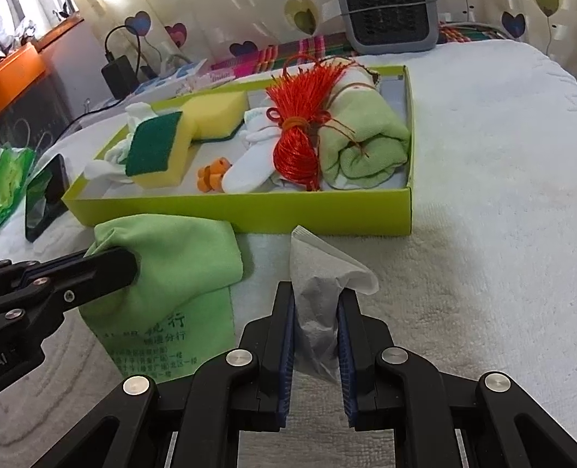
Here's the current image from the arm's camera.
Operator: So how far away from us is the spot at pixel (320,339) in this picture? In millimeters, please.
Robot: 109 mm
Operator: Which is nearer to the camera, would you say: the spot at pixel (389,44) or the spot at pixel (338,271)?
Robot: the spot at pixel (338,271)
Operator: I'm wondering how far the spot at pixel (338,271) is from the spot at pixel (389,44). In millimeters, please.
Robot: 349 mm
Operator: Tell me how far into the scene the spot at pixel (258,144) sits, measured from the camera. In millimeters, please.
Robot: 199 mm
